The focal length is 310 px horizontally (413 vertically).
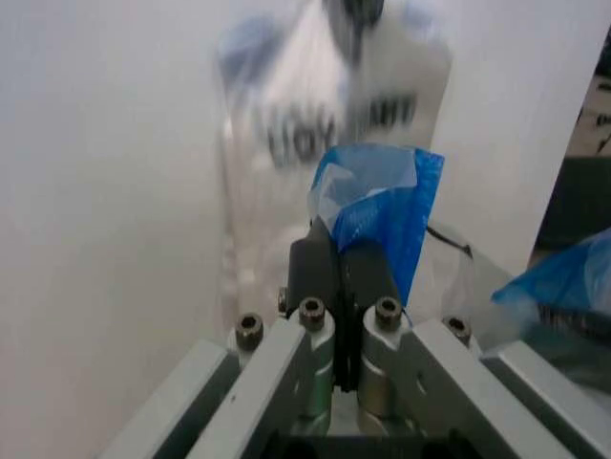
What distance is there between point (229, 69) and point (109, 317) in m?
0.30

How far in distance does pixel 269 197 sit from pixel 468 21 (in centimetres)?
33.5

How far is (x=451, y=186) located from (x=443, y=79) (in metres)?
0.17

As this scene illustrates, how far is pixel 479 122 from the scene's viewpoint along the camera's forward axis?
504mm

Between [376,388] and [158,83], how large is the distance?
1.125 feet

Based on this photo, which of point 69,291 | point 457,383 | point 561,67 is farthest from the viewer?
point 561,67

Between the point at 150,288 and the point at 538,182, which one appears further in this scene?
the point at 538,182

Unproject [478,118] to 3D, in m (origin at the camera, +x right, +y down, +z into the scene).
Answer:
(0.283, -0.138, 0.500)

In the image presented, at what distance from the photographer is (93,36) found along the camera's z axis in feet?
0.99

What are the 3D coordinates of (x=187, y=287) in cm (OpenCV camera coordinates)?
(-16.9, 6.0, 44.4)

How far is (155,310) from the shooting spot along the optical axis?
44.0 centimetres

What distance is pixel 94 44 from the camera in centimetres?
30.5

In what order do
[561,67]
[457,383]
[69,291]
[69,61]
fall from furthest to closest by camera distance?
[561,67], [69,291], [69,61], [457,383]

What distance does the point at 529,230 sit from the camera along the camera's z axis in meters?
0.66

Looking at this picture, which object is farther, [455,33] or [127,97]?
[455,33]

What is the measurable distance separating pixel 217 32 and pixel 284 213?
0.558 ft

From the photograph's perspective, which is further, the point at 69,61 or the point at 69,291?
the point at 69,291

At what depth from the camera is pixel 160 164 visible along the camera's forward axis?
1.210 feet

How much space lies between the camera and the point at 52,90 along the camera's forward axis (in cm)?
30.8

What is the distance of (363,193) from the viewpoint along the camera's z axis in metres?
0.13

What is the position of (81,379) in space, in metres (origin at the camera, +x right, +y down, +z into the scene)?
(-0.326, 0.161, 0.444)

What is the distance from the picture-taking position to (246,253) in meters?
0.41

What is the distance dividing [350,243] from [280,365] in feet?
0.20
